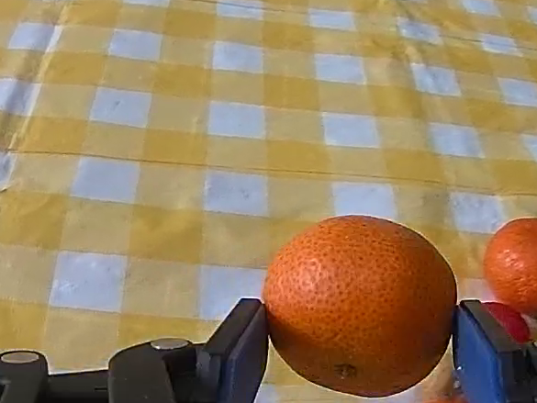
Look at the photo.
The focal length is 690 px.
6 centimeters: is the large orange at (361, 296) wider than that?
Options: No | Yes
No
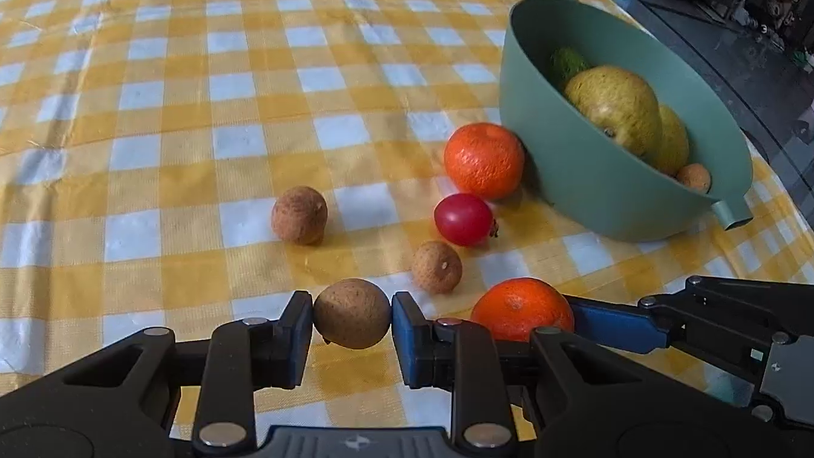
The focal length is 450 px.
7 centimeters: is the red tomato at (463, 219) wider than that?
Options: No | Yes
No
